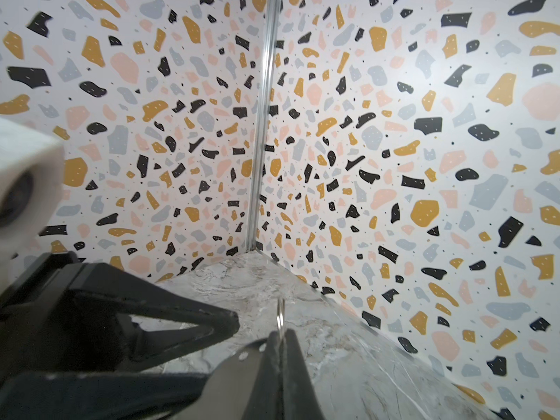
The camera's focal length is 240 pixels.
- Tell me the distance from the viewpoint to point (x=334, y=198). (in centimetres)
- 71.9 cm
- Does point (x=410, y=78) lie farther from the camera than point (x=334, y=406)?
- Yes
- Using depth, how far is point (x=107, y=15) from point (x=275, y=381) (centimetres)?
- 76.1 cm
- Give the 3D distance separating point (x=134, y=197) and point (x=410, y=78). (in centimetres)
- 77.1 cm
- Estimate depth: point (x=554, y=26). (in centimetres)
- 39.4 cm
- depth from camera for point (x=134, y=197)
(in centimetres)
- 67.1 cm
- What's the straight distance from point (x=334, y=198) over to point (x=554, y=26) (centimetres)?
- 51.3 cm
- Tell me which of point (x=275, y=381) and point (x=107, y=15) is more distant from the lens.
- Point (x=107, y=15)
